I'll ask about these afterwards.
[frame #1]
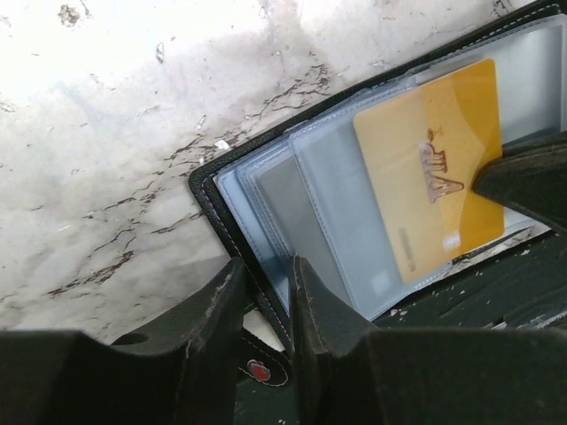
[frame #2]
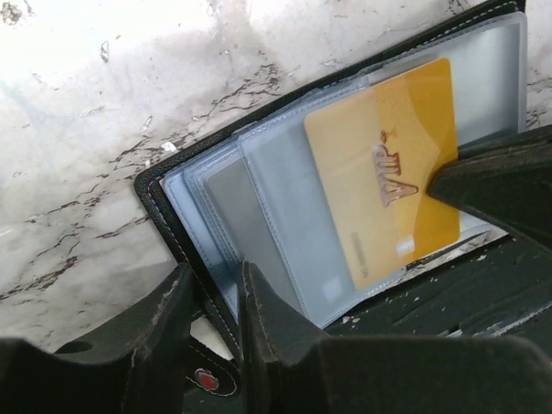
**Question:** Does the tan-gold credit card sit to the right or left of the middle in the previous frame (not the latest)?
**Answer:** right

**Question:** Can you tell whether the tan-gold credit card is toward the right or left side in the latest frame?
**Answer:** right

